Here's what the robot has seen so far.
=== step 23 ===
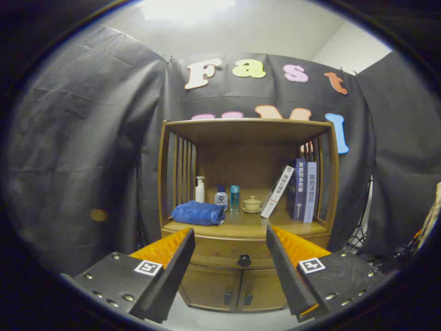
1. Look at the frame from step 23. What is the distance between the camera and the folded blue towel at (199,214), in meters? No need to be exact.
0.47 m.
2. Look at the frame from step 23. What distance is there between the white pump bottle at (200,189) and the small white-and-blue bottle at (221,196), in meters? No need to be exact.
0.11 m.
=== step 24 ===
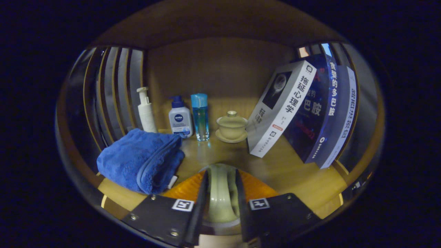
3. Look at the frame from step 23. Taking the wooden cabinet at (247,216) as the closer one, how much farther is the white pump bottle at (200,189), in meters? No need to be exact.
0.10 m.
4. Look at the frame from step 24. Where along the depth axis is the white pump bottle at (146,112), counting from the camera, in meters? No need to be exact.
0.26 m.
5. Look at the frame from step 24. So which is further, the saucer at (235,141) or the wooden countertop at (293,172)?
The saucer.
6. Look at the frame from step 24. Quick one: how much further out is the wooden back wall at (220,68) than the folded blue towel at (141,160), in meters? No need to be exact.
0.16 m.
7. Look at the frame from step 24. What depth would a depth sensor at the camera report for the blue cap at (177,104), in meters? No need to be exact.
0.28 m.
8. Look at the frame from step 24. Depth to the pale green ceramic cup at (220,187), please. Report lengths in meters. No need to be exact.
0.11 m.
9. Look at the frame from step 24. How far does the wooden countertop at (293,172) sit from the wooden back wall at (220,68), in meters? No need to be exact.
0.36 m.
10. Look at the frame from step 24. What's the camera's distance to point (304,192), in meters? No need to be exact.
0.12 m.
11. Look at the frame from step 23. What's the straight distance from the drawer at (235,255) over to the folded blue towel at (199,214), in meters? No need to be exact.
0.19 m.
